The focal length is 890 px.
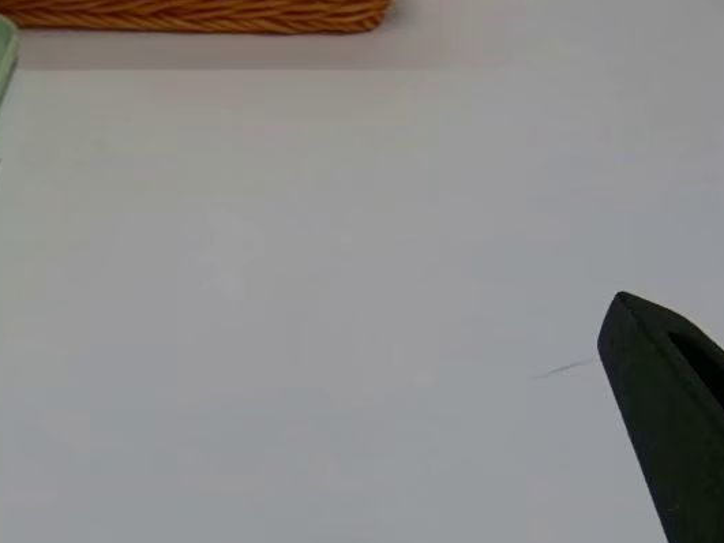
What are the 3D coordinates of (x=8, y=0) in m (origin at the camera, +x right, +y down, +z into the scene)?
(-0.177, -0.137, 0.435)

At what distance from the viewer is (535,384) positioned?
0.913 feet

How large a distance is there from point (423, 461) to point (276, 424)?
42 millimetres

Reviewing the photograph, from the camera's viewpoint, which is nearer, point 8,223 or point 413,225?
point 8,223

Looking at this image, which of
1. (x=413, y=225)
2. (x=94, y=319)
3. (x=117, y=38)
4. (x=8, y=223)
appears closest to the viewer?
(x=94, y=319)

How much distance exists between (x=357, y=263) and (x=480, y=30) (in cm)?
22.0

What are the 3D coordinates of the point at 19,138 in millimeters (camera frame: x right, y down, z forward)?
(-144, -57, 361)

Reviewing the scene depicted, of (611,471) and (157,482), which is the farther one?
(611,471)

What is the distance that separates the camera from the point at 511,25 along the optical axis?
1.641ft

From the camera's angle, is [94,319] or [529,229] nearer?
[94,319]

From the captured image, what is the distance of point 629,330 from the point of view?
4.69 inches

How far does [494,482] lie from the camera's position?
245 mm

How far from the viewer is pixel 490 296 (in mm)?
311

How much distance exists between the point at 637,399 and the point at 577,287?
20.7 cm

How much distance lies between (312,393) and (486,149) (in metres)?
0.167

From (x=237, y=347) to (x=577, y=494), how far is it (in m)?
0.106

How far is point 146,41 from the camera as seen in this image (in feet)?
1.463

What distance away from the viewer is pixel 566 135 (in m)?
0.408

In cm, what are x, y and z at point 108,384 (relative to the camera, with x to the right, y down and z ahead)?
(-7.5, 3.3, 25.3)

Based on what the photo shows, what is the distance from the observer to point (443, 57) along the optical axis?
18.07 inches

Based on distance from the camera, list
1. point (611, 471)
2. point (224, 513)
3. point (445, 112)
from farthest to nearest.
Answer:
1. point (445, 112)
2. point (611, 471)
3. point (224, 513)

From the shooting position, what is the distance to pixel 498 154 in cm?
38.9

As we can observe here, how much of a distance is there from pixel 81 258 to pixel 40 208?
0.037m
